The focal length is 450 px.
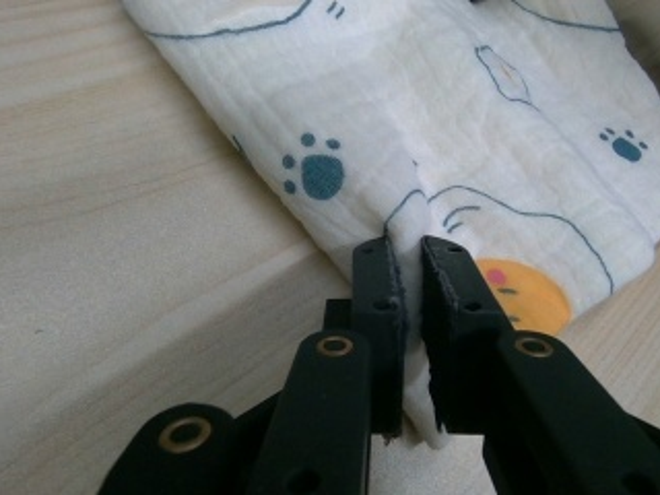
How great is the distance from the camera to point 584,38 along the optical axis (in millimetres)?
153

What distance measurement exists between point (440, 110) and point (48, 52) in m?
0.098

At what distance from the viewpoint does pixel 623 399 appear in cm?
12.1

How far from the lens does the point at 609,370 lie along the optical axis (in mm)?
124

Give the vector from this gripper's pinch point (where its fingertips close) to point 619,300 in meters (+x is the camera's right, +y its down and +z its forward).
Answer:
(0.073, 0.009, 0.022)

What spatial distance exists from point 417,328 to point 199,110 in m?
0.080

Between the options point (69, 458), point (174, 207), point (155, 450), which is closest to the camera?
point (155, 450)

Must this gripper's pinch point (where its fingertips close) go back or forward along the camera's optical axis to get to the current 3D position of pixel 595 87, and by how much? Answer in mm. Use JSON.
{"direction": "forward", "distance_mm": 36}

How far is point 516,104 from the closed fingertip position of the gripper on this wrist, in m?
0.059

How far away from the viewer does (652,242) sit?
4.69 inches

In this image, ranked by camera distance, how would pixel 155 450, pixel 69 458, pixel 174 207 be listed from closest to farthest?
pixel 155 450 < pixel 69 458 < pixel 174 207

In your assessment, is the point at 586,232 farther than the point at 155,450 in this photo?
Yes

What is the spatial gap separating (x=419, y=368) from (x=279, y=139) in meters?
0.055

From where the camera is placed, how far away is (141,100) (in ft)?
0.384

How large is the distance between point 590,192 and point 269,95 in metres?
0.085

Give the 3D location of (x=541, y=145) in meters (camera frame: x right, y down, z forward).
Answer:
(0.057, -0.027, 0.116)

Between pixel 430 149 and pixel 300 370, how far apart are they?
0.222ft

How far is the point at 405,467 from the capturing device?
96 millimetres

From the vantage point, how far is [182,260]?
0.343ft

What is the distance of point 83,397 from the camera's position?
0.295 feet

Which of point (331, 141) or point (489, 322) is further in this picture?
point (331, 141)

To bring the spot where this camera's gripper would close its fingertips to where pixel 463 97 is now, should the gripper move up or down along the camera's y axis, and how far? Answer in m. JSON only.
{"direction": "up", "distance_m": 0.048}

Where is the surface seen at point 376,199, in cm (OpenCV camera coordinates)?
(1.0, -1.0, 9.5)

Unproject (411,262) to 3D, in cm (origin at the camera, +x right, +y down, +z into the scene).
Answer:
(1.7, 0.3, 9.4)

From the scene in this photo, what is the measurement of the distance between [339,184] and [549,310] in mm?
54

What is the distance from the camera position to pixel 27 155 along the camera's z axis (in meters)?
0.105

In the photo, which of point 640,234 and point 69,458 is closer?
point 69,458
